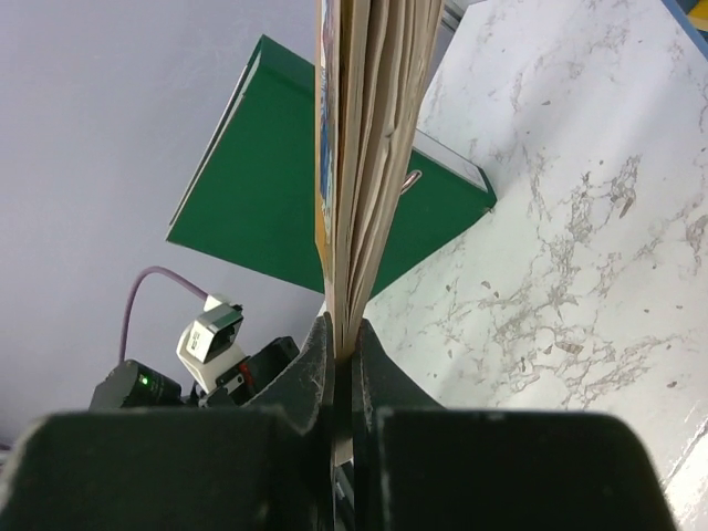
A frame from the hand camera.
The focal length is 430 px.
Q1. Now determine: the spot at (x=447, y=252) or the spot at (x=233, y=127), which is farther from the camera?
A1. spot at (x=447, y=252)

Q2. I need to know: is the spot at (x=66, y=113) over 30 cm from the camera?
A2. yes

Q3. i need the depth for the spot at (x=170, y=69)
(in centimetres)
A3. 64.5

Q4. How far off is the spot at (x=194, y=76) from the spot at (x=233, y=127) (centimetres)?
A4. 31.7

